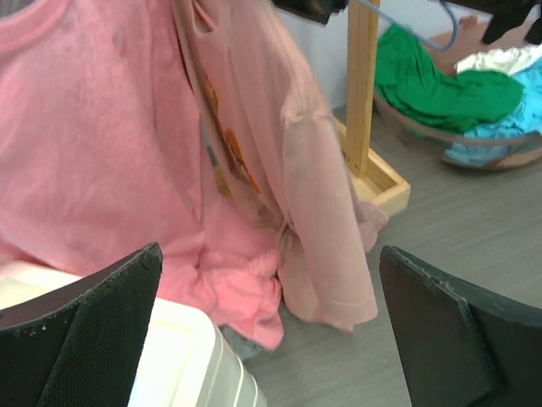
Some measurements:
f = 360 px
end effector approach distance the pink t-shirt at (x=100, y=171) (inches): 7
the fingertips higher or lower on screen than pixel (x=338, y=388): higher
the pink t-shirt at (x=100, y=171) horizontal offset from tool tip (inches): left by 7
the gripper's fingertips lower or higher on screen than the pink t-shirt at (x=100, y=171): lower
